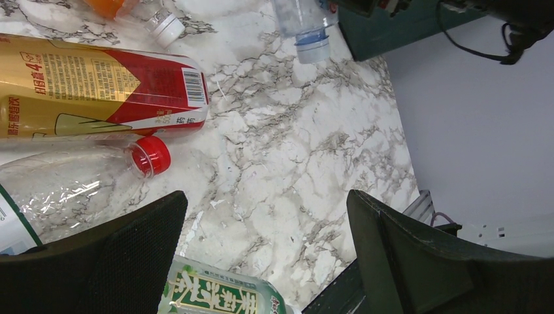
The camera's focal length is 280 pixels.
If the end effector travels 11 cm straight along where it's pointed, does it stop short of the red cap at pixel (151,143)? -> nope
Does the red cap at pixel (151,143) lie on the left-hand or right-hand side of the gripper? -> left
